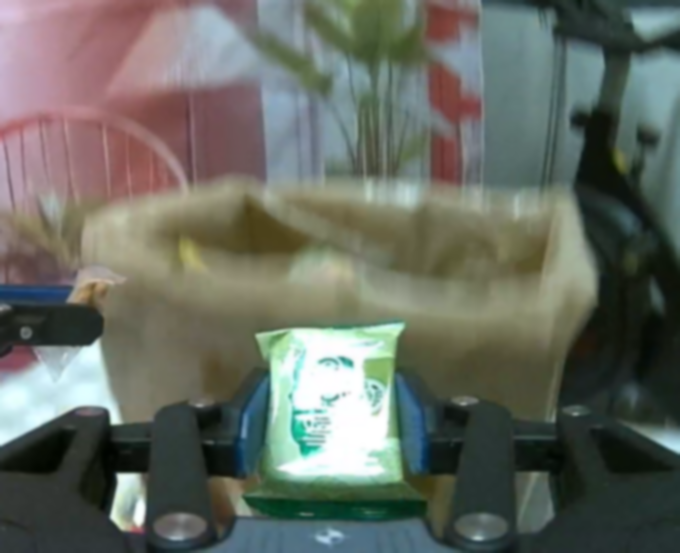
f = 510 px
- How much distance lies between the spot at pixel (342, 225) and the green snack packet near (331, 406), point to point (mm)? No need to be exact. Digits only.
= 309
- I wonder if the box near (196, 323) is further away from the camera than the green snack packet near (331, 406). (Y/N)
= Y
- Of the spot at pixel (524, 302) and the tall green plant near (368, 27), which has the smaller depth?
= spot at pixel (524, 302)
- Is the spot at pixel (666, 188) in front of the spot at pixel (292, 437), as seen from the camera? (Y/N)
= N
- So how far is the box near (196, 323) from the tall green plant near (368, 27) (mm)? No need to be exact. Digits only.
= 621
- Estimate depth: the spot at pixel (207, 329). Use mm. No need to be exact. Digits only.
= 253
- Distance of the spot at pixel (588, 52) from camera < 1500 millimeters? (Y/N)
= Y
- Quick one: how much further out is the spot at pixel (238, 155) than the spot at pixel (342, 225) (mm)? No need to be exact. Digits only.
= 291
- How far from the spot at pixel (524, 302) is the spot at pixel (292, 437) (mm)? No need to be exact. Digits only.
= 111
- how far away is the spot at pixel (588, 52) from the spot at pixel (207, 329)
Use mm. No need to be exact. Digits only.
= 1316
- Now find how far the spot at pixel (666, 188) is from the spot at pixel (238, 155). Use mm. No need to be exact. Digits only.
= 966
